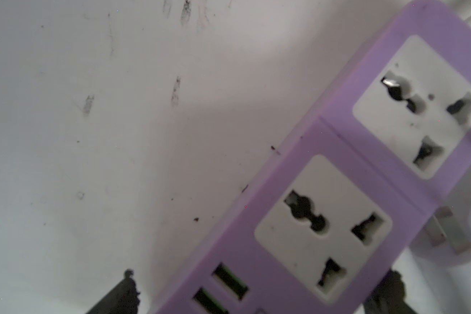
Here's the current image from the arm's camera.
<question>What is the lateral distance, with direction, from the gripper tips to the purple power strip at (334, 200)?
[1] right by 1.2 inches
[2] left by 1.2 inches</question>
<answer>[1]</answer>
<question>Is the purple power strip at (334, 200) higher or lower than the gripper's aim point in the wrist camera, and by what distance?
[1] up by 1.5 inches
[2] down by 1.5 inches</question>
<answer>[1]</answer>
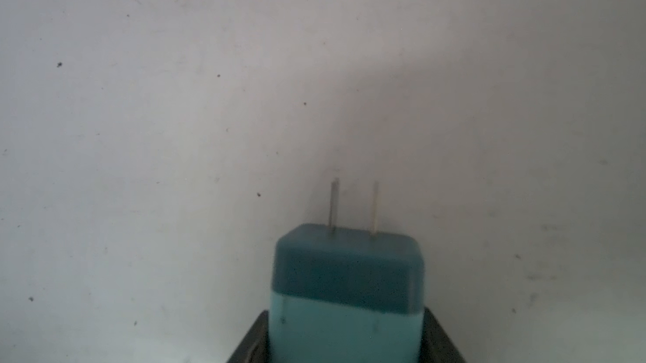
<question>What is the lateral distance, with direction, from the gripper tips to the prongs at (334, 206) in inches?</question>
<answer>left by 0.1 inches</answer>
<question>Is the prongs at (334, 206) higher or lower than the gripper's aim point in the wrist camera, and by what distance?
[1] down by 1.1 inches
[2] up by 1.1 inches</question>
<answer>[2]</answer>
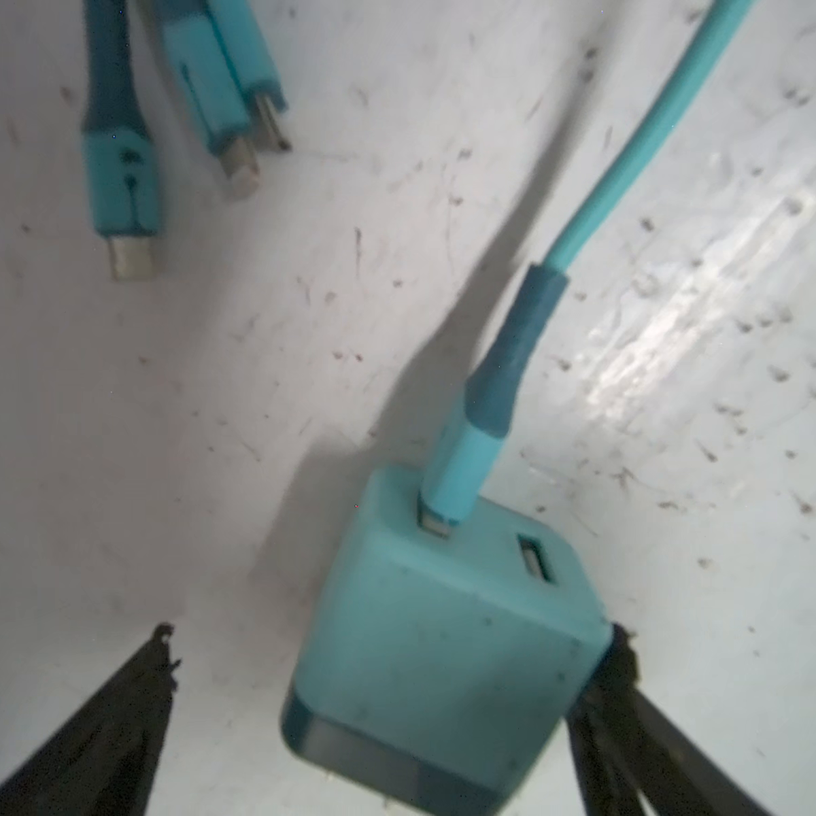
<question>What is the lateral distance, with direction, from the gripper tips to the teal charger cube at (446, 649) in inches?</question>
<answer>right by 0.5 inches</answer>
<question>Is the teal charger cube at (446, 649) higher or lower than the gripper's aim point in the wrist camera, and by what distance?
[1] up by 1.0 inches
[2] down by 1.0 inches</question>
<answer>[1]</answer>
